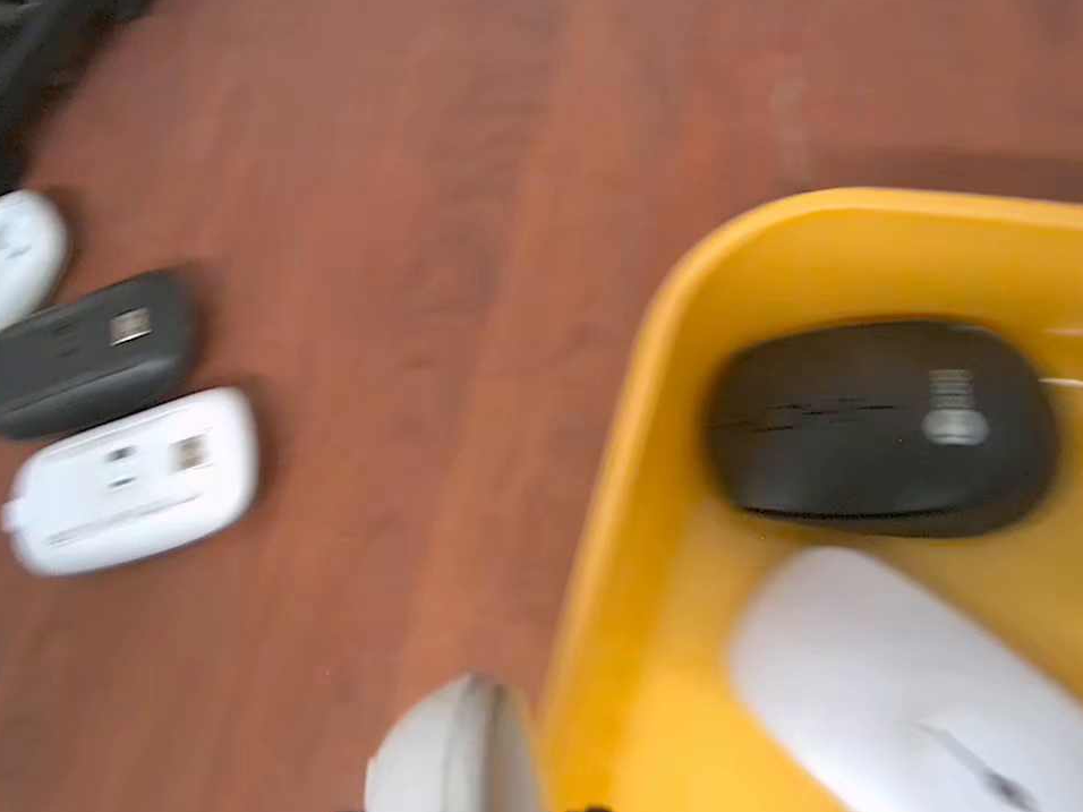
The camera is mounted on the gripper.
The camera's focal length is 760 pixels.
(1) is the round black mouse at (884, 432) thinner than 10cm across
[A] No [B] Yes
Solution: [B]
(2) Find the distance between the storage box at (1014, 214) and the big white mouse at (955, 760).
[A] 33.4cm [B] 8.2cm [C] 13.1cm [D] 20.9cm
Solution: [C]
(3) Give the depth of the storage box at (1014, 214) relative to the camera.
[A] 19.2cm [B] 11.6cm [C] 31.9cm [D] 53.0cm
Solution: [A]
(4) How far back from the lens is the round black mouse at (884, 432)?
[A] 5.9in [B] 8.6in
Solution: [B]
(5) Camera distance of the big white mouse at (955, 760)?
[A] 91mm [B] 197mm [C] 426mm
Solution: [B]
